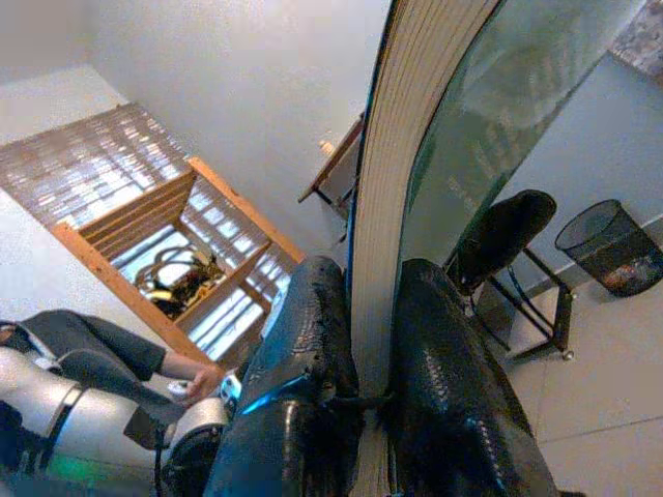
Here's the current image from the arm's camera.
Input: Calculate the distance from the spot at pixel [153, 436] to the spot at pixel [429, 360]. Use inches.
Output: 13.8 inches
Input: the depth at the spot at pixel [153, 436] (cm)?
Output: 34.1 centimeters
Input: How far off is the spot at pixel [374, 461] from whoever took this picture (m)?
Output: 0.074 meters
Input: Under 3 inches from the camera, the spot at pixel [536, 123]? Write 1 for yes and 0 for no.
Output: 0
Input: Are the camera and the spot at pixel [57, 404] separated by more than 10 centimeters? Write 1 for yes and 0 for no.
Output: 1
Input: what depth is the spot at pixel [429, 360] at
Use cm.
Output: 6.2 centimeters
